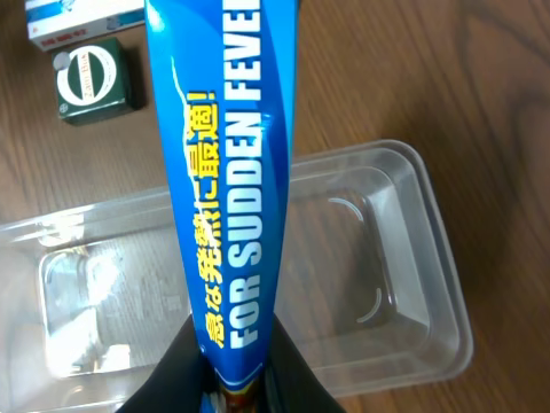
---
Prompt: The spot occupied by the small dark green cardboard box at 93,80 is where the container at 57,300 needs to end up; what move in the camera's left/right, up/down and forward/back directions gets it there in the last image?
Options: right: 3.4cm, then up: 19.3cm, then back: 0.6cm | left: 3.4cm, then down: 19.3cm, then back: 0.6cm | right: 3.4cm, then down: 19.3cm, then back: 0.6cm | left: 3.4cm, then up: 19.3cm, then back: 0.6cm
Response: right: 3.4cm, then up: 19.3cm, then back: 0.6cm

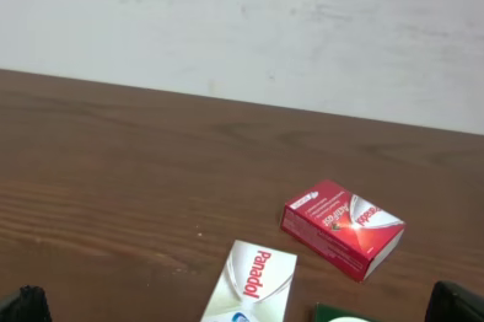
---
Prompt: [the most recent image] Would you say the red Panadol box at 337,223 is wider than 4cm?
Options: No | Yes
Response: Yes

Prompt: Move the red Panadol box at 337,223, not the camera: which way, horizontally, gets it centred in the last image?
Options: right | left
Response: left

